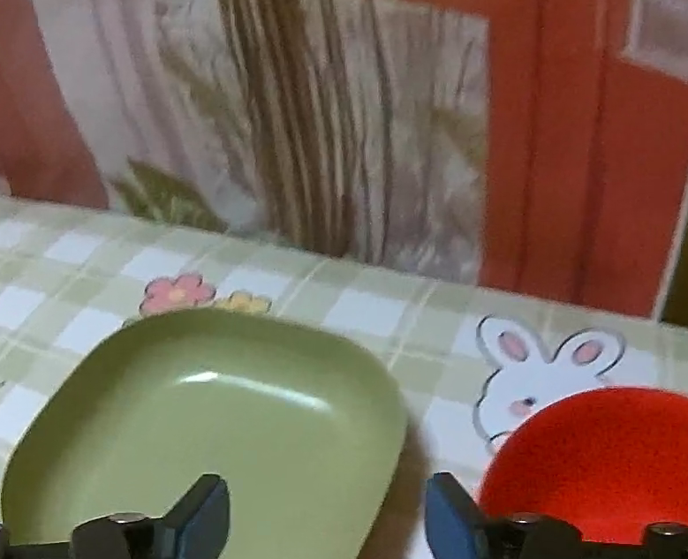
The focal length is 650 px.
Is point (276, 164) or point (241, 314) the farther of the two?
point (276, 164)

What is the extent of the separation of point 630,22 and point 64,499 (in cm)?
33.7

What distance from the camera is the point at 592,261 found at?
0.371 metres

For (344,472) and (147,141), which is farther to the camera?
(147,141)

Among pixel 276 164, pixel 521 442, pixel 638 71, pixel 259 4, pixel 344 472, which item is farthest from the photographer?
pixel 276 164

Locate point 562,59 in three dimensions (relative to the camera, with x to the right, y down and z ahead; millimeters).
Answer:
(107, -110, 305)

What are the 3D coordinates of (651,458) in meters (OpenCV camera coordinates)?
(0.120, 0.067, 0.232)

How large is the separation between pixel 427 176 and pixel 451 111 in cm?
4.8

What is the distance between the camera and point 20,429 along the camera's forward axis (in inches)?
11.88

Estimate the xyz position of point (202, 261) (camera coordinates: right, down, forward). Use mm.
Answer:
(-85, -11, 396)

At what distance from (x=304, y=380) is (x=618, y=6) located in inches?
9.05

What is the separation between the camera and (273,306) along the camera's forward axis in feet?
1.177

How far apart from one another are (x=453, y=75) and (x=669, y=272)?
166 millimetres

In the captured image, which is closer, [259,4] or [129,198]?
[259,4]

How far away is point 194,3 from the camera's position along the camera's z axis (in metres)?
0.352

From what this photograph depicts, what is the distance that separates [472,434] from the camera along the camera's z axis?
0.286 metres

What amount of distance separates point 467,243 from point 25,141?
0.352m

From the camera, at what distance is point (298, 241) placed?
46.0 centimetres

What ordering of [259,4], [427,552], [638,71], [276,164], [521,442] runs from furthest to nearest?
[276,164] → [259,4] → [638,71] → [427,552] → [521,442]

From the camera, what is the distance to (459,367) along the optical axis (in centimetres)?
31.8

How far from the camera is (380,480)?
0.255m

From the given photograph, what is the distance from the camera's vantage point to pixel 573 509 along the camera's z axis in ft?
0.781

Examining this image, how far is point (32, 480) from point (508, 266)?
0.289m
